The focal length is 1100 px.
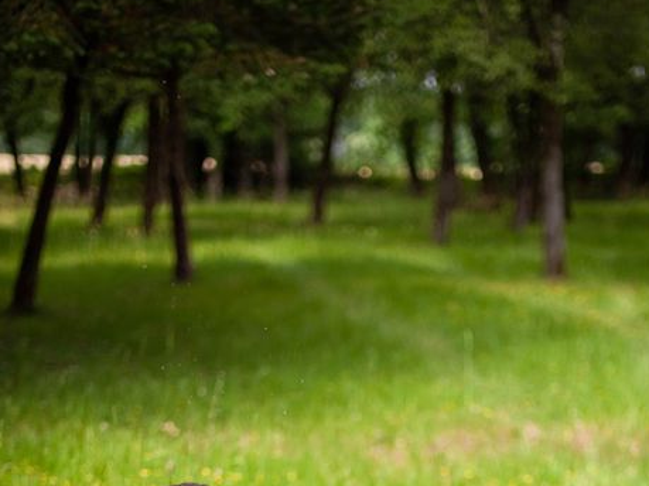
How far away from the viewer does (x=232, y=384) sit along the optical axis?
11792 millimetres

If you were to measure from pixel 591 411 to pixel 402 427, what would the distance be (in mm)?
2135

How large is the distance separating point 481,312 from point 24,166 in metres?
63.2

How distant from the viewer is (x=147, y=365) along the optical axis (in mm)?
12638

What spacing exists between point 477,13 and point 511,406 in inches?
472

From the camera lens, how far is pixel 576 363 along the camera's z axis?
1354 centimetres

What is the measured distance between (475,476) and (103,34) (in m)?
7.23

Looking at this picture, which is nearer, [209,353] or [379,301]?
[209,353]

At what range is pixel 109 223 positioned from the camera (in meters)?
35.1

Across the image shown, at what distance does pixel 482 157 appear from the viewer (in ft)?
163

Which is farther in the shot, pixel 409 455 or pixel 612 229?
pixel 612 229

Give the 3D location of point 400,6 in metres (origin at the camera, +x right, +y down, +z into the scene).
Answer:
(0.96, -2.97, 13.83)

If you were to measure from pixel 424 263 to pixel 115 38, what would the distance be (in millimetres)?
13380

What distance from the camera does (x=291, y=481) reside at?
8.17 meters

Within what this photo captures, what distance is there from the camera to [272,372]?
12823mm

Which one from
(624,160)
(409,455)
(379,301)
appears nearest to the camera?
(409,455)

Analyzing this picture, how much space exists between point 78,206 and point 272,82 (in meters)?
30.1

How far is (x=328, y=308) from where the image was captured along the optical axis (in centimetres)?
1800

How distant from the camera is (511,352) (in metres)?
14.4

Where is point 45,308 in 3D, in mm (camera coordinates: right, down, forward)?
(-4354, 1029, 17353)

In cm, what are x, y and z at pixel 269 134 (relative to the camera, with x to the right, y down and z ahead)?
(-306, -600, 6134)

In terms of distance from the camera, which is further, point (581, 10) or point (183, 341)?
point (581, 10)

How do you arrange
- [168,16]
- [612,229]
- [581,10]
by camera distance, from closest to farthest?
[168,16]
[581,10]
[612,229]
